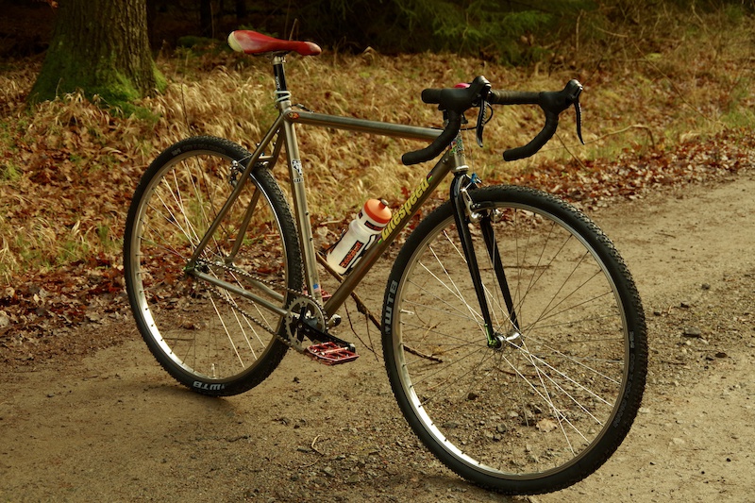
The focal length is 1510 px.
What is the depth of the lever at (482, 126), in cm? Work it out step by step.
Edges: (483, 99), (478, 145)
Real span ~ 9.7 cm
Apparent span = sqrt((483 - 478)**2 + (145 - 99)**2) = 46 px
Distance = focal length * real span / apparent span = 1510 * 9.7 / 46 = 318.4 cm
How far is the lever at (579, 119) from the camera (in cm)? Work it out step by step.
Edges: (576, 99), (581, 143)
Real span ~ 10.4 cm
Apparent span = sqrt((581 - 576)**2 + (143 - 99)**2) = 44 px
Distance = focal length * real span / apparent span = 1510 * 10.4 / 44 = 356.9 cm
